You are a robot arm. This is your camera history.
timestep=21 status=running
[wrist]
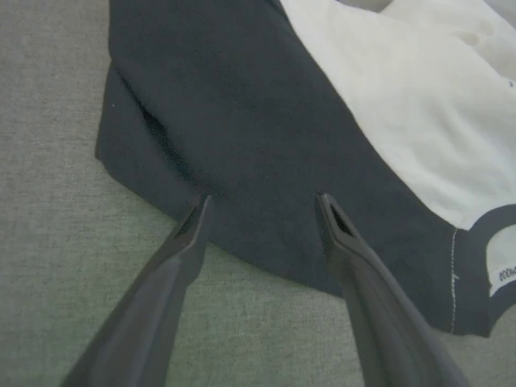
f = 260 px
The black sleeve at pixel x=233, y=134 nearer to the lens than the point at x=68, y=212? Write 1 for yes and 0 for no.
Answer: 0
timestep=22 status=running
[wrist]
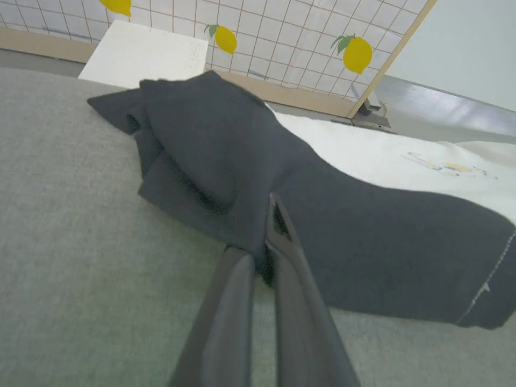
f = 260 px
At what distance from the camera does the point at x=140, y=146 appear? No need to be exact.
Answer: 168 mm
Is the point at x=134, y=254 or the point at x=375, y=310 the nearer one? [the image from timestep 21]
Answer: the point at x=375, y=310
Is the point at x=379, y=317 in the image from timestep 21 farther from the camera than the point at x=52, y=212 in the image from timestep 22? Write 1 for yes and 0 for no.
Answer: 0
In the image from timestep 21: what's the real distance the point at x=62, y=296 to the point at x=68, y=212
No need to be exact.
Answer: 37 mm
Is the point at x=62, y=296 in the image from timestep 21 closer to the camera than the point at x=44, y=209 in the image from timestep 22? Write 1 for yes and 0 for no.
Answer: 1
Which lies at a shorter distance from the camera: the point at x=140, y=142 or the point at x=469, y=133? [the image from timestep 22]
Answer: the point at x=140, y=142
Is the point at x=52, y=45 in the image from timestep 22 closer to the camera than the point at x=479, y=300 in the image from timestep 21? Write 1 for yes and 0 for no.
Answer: 0
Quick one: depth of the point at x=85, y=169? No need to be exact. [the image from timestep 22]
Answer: 154 mm
